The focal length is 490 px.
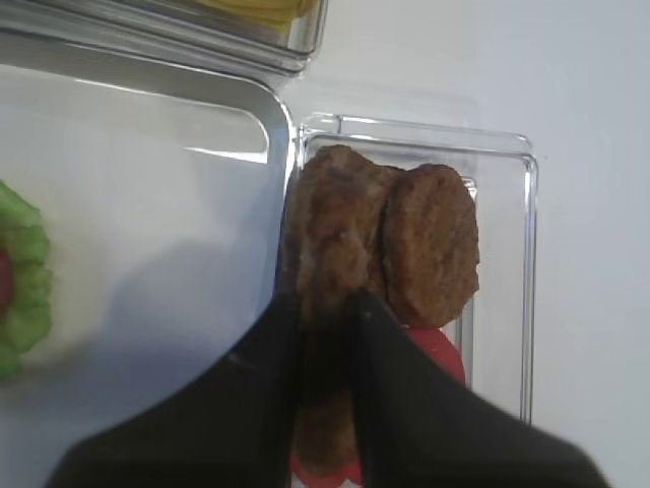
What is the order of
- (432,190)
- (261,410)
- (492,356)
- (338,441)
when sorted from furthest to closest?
(492,356) > (432,190) > (338,441) > (261,410)

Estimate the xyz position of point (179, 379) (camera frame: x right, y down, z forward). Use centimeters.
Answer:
(-8.0, 8.1, 26.8)

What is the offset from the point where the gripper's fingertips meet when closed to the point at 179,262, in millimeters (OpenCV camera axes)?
(-81, -14, 151)

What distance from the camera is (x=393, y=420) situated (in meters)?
0.065

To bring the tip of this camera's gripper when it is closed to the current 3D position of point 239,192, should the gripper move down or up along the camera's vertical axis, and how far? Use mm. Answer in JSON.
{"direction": "up", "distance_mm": 53}

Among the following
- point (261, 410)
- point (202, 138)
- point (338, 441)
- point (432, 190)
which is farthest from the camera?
point (202, 138)

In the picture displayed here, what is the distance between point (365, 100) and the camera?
30.6cm

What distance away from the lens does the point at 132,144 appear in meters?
0.267

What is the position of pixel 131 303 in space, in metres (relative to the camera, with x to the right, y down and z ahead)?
(-0.103, 0.039, 0.263)

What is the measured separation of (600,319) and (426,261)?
0.598 ft

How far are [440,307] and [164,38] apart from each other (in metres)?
0.194

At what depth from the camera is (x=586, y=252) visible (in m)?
0.348

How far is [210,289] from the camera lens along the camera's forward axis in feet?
0.898

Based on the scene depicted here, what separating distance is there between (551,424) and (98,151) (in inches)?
12.90

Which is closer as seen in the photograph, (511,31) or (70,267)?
(70,267)

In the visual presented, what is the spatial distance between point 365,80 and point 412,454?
0.915 ft

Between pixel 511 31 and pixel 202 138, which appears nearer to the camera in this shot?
pixel 202 138

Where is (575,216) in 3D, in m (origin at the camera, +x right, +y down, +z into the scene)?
(0.172, -0.009, 0.347)

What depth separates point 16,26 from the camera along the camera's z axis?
23.6cm

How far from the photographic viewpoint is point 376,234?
236 mm

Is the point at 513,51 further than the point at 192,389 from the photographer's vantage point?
Yes

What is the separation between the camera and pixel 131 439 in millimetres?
57

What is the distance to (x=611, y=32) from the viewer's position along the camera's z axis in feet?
1.193

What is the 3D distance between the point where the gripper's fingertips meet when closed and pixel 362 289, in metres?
0.020

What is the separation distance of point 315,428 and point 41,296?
176 millimetres

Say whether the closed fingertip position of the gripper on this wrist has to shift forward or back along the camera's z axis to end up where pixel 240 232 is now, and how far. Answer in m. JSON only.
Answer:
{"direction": "forward", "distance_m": 0.160}

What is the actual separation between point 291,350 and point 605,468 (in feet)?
1.141
